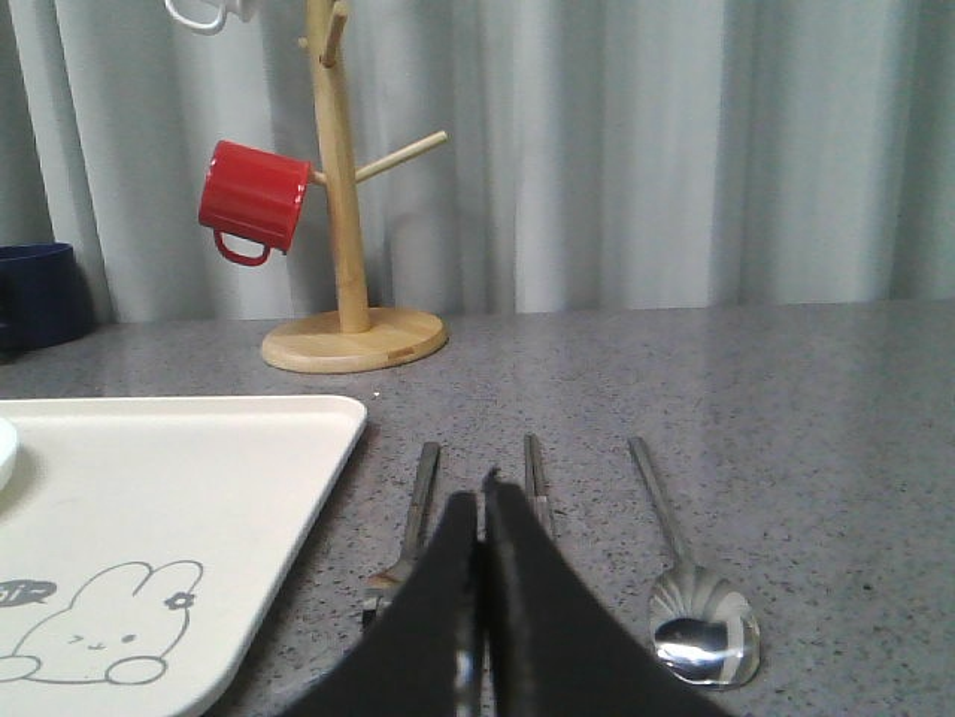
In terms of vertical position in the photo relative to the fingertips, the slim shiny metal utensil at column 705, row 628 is further down.
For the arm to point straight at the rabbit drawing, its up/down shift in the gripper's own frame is 12.7 cm down.
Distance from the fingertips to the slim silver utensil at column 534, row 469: 27.0 cm.
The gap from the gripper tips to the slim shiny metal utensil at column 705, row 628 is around 17.0 cm.
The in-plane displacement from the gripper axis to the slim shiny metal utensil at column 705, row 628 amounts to 7.6 cm right and 11.0 cm down.
